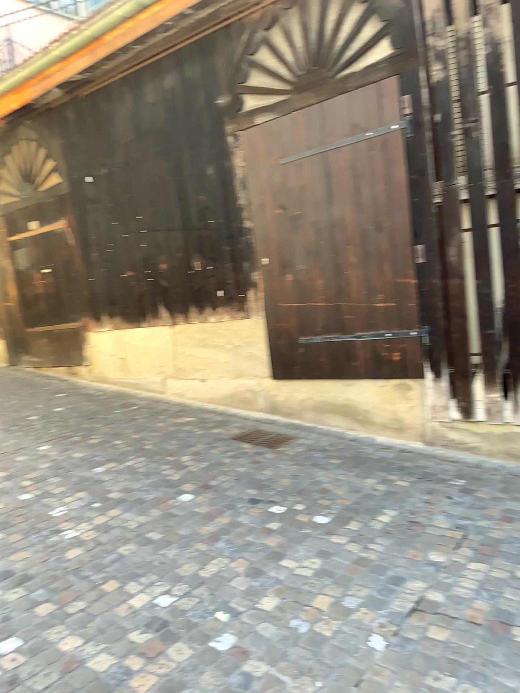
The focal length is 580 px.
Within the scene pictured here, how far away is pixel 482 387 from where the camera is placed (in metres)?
4.32

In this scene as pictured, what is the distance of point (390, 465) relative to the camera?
14.0 feet

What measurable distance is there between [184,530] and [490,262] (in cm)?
279

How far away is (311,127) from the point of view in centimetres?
486

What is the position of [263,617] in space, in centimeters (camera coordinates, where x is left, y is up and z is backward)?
(-1, -120, -254)

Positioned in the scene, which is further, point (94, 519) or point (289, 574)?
point (94, 519)

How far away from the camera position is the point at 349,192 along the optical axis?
473cm

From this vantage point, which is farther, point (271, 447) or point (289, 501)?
point (271, 447)

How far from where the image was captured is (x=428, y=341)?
14.8ft

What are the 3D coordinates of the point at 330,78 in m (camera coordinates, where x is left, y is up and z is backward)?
(-0.56, 2.17, -4.70)

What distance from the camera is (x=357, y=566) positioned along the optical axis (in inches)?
116

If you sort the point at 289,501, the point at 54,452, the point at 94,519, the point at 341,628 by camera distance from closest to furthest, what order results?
the point at 341,628 < the point at 94,519 < the point at 289,501 < the point at 54,452

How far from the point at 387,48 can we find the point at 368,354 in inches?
93.5

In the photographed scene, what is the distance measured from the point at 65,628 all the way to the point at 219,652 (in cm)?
70

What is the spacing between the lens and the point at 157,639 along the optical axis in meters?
2.41

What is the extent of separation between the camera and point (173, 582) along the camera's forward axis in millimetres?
2828

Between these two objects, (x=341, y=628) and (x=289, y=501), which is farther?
(x=289, y=501)

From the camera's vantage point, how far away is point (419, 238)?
4414 mm

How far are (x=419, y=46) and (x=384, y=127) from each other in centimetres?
59

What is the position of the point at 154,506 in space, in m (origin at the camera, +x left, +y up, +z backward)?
(0.68, -1.03, -3.67)

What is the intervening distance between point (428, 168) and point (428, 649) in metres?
3.27

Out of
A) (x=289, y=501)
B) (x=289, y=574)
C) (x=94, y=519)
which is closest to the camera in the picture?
(x=289, y=574)

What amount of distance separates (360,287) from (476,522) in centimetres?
214
